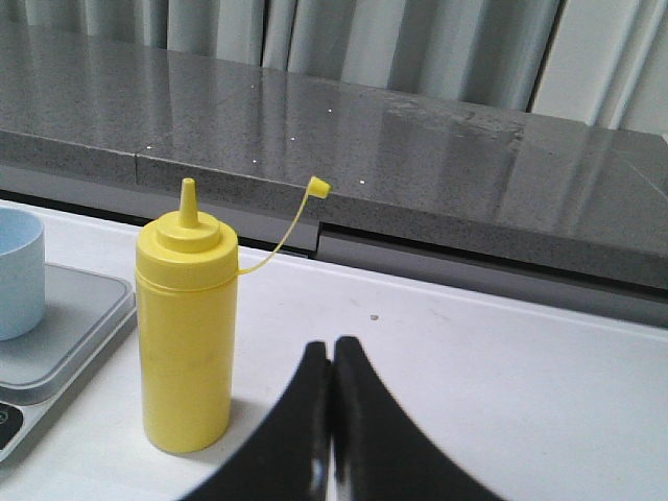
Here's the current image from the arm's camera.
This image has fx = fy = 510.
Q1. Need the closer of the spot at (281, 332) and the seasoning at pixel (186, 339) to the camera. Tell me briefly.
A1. It's the seasoning at pixel (186, 339).

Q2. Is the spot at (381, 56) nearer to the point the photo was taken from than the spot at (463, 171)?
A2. no

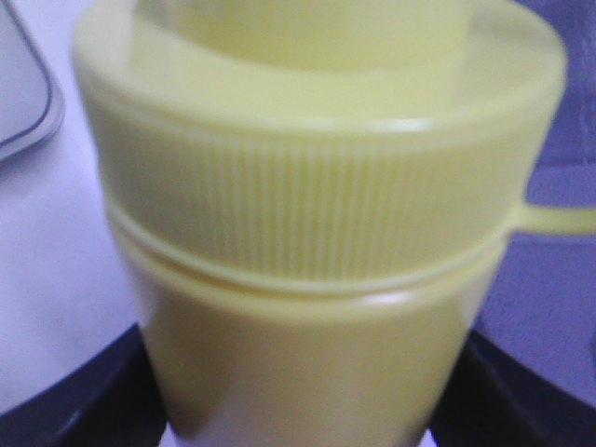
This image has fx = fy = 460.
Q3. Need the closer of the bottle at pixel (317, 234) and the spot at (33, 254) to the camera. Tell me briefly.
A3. It's the bottle at pixel (317, 234).

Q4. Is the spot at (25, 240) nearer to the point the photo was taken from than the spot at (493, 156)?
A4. no

